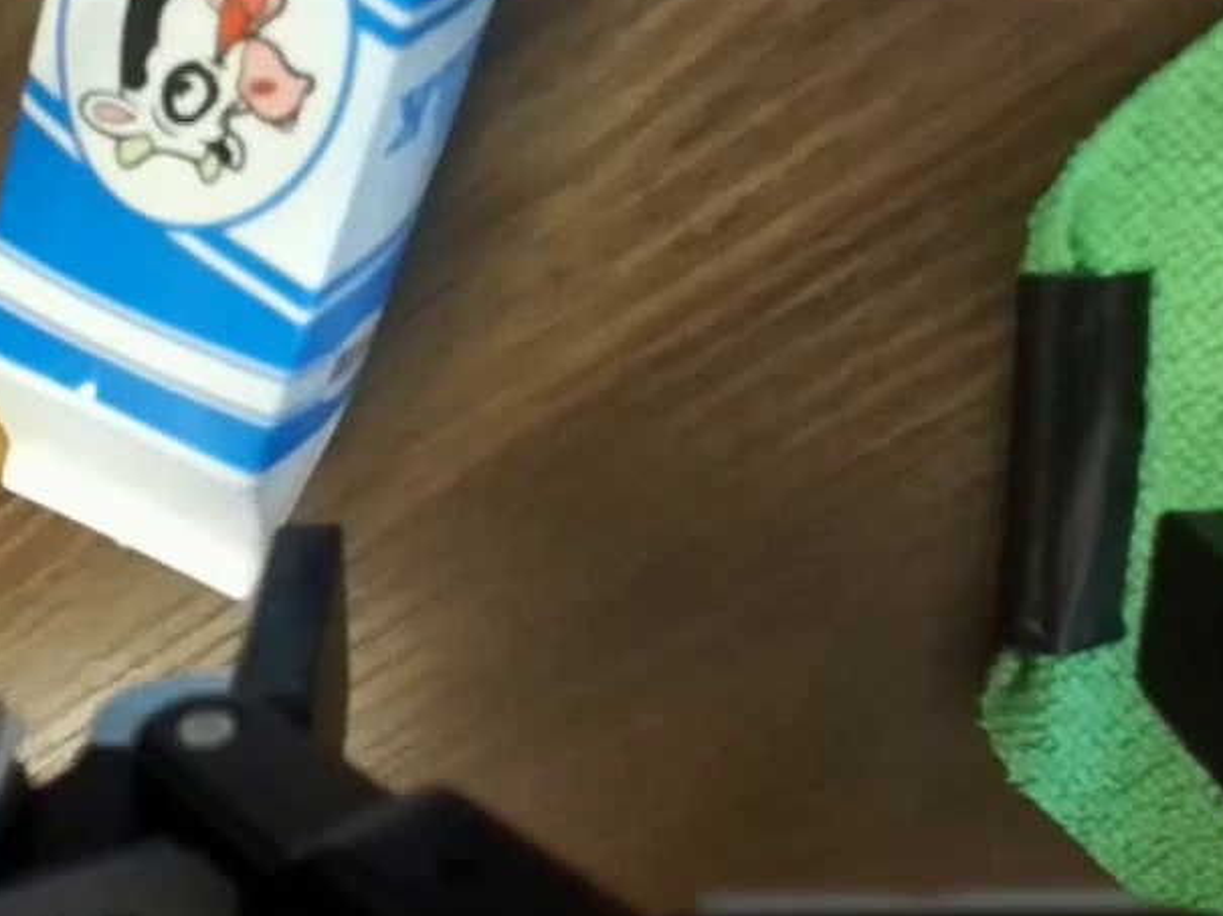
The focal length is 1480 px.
<question>After spinning the image half a turn, is the black strip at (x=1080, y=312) on the right-hand side?
a) no b) yes</question>
<answer>a</answer>
<question>Does a leftward nudge carry the black strip toward the centre or away from the centre of the image?
a) away from the centre b) toward the centre</question>
<answer>b</answer>
